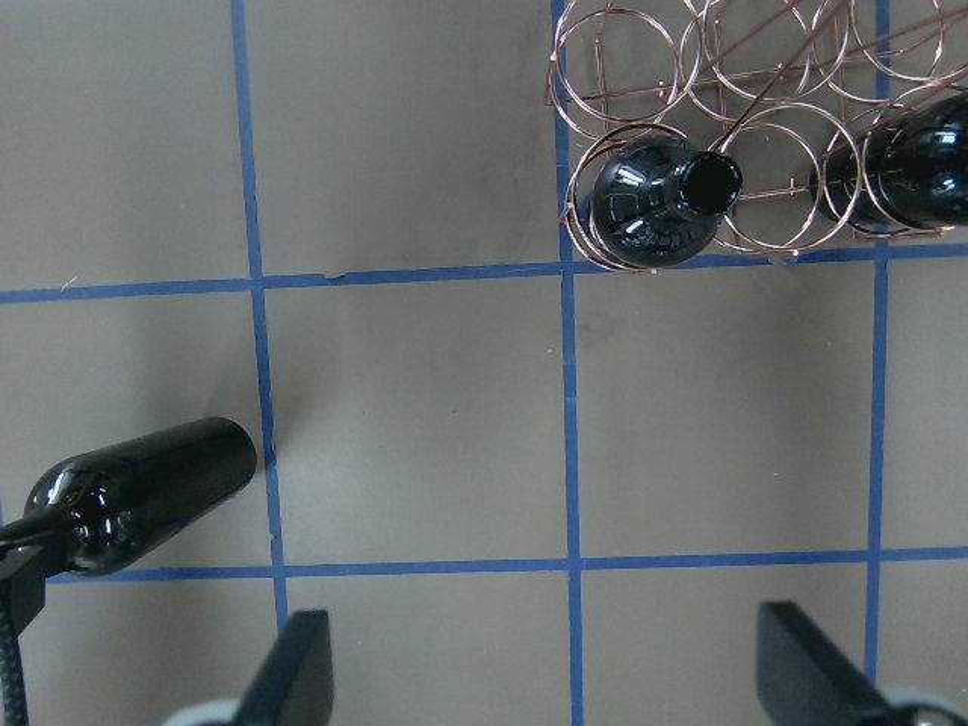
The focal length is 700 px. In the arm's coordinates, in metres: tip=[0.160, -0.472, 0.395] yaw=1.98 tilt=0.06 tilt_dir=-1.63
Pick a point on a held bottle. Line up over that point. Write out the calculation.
Held bottle: pixel (144, 490)
Where the gripper would land: (532, 403)
Offset right in the image ≈ -0.231 m
Offset up in the image ≈ -0.030 m
Image right, in the arm's axes = (cos(yaw), sin(yaw)) = (cos(1.98), sin(1.98)) = (-0.398, 0.917)
Image up, in the arm's axes = (-sin(yaw), cos(yaw)) = (-0.917, -0.398)
Move = offset right * image right + offset up * image up = -0.231 * (-0.398, 0.917) + (-0.030) * (-0.917, -0.398) = (0.119, -0.200) m
New position = tip + move = (0.160, -0.472) + (0.119, -0.200) = (0.279, -0.672) m
Length of the move = sqrt(0.119^2 + (-0.200)^2) = 0.233 m
Already lined up (within 0.02 m)? 0.233 >= 0.02, so no
